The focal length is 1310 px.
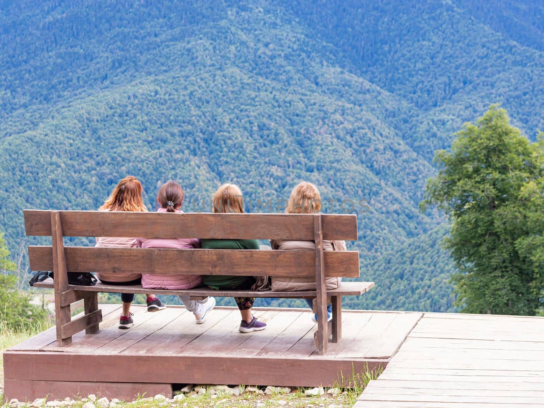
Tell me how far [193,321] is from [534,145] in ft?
125

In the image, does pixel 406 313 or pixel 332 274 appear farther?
pixel 406 313

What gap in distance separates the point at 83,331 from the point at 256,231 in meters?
2.05

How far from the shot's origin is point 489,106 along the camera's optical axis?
47391mm

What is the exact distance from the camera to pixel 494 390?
6240 millimetres

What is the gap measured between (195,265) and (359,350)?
1090 millimetres

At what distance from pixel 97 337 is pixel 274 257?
1612 millimetres

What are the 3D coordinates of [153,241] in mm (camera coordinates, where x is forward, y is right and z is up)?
(8176, -738, -234)

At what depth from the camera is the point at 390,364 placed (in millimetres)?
7172

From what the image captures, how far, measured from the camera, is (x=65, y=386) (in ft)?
25.6

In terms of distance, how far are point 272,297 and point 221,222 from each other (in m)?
0.57

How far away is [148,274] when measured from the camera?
8.14 metres

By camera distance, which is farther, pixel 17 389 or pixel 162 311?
pixel 162 311

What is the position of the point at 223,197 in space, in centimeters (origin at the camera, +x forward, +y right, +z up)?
(790, -29, 4)

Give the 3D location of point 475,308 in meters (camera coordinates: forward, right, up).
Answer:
(43.83, 6.83, -3.49)

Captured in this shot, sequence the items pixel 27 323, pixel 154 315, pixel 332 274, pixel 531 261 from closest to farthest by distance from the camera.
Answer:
pixel 332 274, pixel 154 315, pixel 27 323, pixel 531 261

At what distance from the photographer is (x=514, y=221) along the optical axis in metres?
43.4

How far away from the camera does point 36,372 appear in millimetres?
7833

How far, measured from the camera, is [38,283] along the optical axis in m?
8.38

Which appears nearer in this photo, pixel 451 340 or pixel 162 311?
pixel 451 340

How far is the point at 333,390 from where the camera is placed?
726cm

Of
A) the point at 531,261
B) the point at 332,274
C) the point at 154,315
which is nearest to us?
the point at 332,274

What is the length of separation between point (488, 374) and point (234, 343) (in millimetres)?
1927
